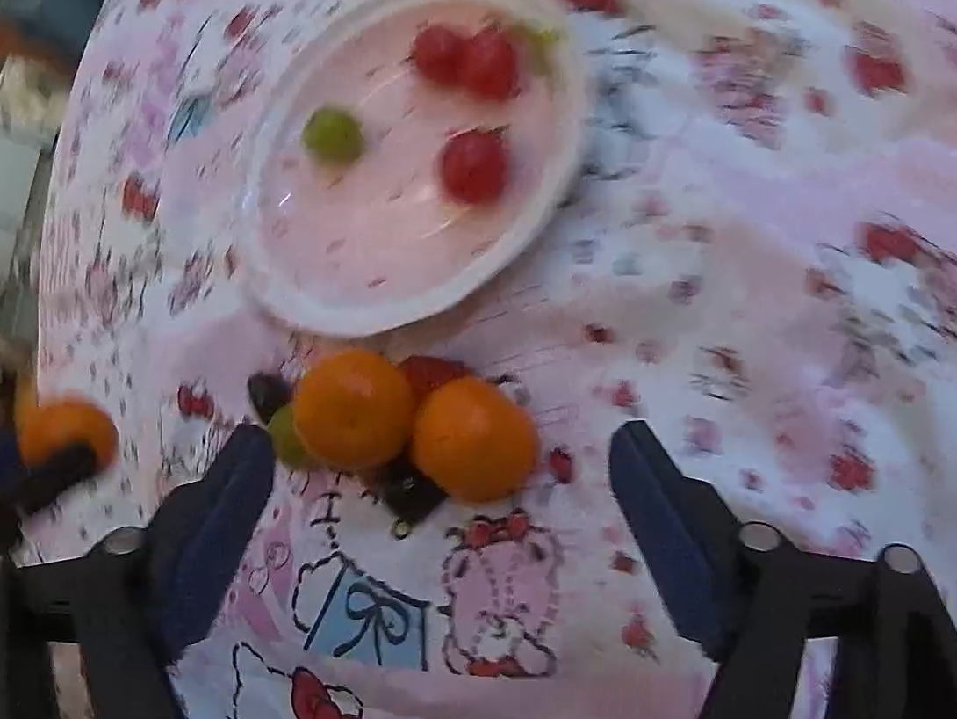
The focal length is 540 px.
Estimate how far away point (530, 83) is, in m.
0.23
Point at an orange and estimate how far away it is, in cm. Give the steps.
Position in the image: (475, 443)
Edge pixels: (425, 400), (522, 483)
Size in pixels = sqrt((522 - 425)**2 + (483 - 400)**2) = 128 px
True size ~ 4.3 cm
Depth = focal length * true size / size in pixels = 540 * 4.3 / 128 = 18.1 cm
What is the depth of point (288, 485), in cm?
24.0
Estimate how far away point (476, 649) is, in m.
0.16
